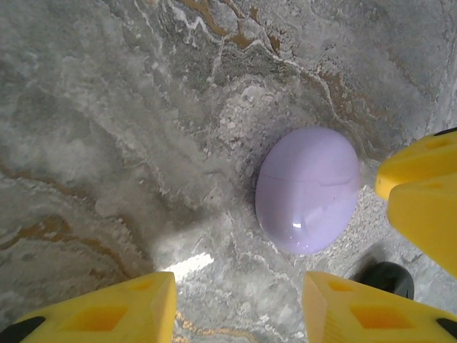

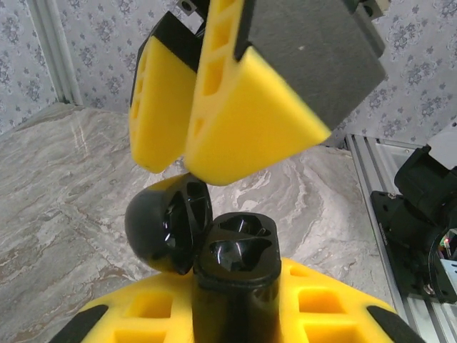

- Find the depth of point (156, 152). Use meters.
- 0.135 meters
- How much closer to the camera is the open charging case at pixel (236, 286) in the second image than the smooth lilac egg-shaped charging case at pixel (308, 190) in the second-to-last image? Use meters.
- 0.048 meters
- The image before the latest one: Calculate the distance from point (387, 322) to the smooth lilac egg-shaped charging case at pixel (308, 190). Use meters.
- 0.047 meters
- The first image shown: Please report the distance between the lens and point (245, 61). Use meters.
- 0.102 meters
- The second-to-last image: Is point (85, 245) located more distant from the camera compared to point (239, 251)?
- no
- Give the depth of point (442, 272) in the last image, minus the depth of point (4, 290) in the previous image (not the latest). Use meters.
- 0.309 meters
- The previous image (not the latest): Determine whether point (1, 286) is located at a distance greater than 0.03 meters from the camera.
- yes
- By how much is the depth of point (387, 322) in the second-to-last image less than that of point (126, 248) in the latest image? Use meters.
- 0.313 meters
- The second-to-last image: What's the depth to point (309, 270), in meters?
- 0.148 meters
